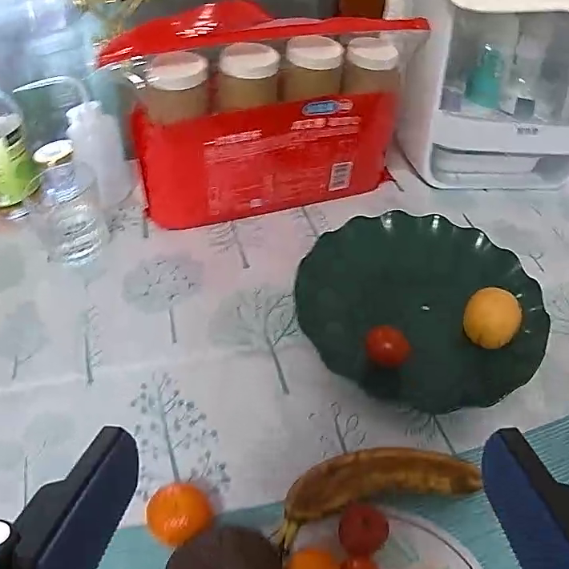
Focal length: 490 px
From the camera's view, which of the two is not the rightmost: the yellow-orange fruit seen at (492, 317) or the small red fruit seen at (388, 345)?
[A] the small red fruit
[B] the yellow-orange fruit
A
If you removed whichever of the yellow-orange fruit seen at (492, 317) or the small red fruit seen at (388, 345) is further right in the image, which would remain?
[A] the yellow-orange fruit
[B] the small red fruit
B
If the brown-spotted banana were pushed to the right in the image, would it end up nearer the photo's centre?
[A] yes
[B] no
B
